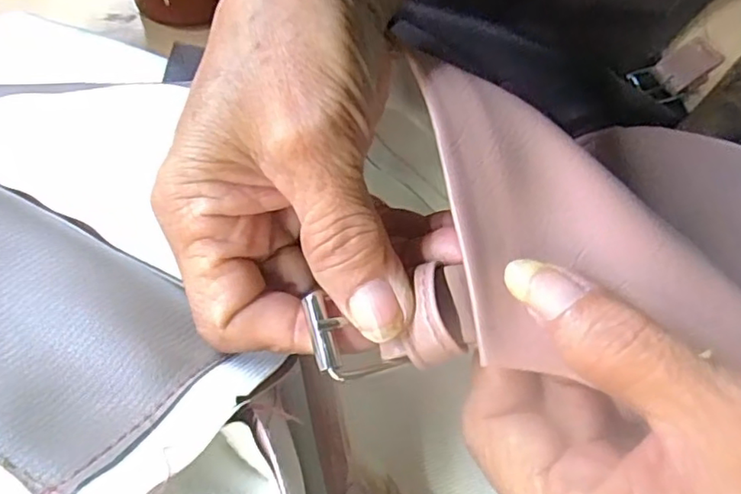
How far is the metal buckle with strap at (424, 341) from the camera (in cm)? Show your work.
Opposite edges: (311, 343), (470, 304)
Real size ~ 4.0 cm
Size in pixels = sqrt((470 - 311)**2 + (343 - 304)**2) = 164 px
Focal length ~ 600 px
Depth = focal length * real size / size in pixels = 600 * 4.0 / 164 = 14.6 cm
